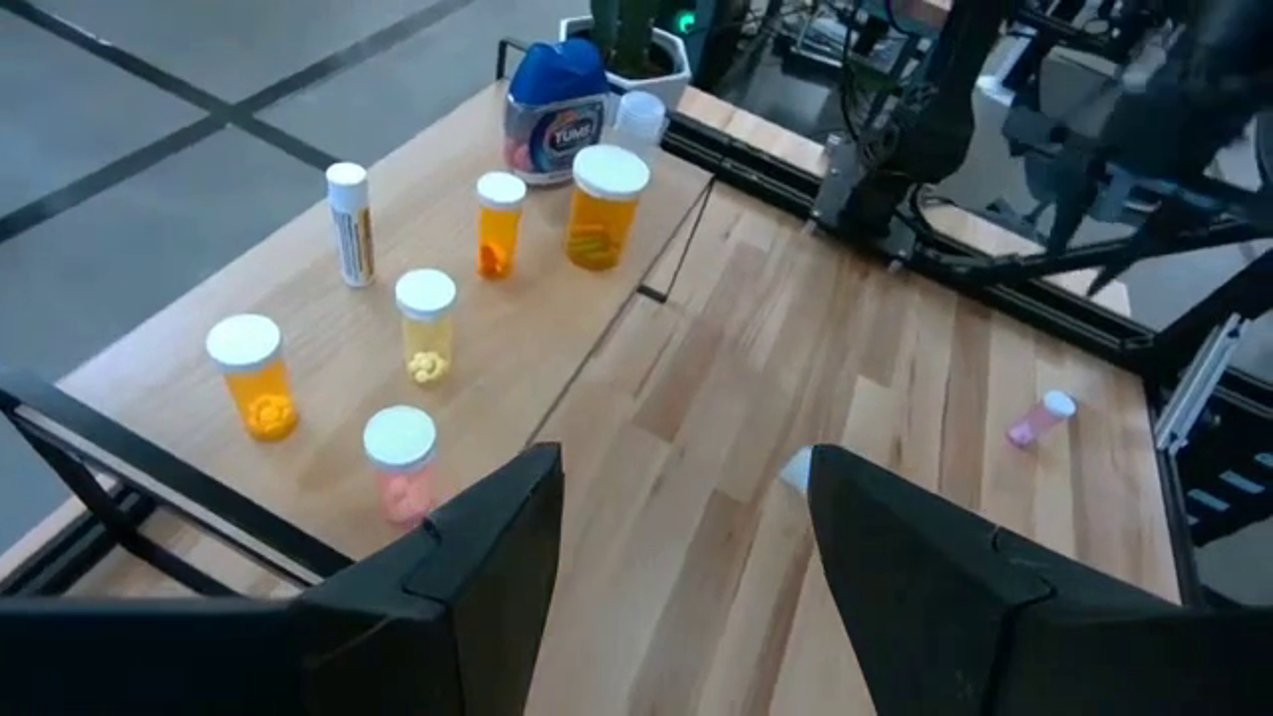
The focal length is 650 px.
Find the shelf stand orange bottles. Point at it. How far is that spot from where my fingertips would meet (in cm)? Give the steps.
Where the fingertips would meet: pixel (700, 476), depth ≈ 11.0 cm
Shelf stand orange bottles: pixel (267, 374), depth ≈ 26.9 cm
Ahead = object depth - fingertip depth = 26.9 - 11.0 = 15.9 cm
Right of the fingertips ≈ -16.7 cm
Down from the fingertips ≈ -1.4 cm
Total distance = sqrt(ahead^2 + right^2 + down^2) = sqrt(15.9^2 + (-16.7)^2 + (-1.4)^2) = 23.1 cm
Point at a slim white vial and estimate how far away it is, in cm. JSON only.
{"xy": [351, 221], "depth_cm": 33.1}
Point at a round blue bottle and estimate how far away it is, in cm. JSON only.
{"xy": [553, 108], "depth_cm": 41.1}
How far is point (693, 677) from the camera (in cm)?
42.0
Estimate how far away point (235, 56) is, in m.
2.126
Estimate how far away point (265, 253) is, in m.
0.367
